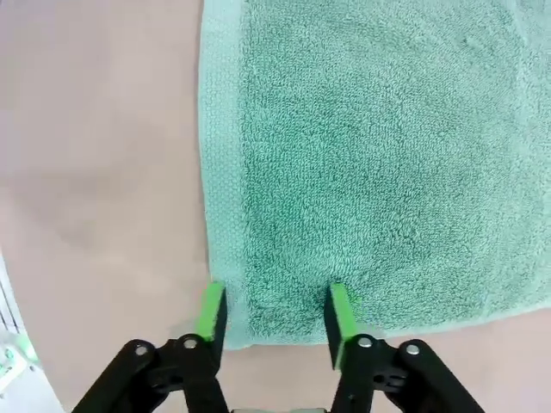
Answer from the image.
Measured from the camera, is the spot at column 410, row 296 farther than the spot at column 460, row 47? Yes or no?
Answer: yes
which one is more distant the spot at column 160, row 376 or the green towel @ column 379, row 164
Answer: the green towel @ column 379, row 164
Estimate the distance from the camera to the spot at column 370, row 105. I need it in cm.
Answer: 13.2 cm
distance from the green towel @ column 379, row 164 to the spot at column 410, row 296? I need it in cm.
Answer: 7.6 cm
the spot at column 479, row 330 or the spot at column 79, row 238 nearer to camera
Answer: the spot at column 79, row 238
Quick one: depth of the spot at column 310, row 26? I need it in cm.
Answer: 12.2 cm
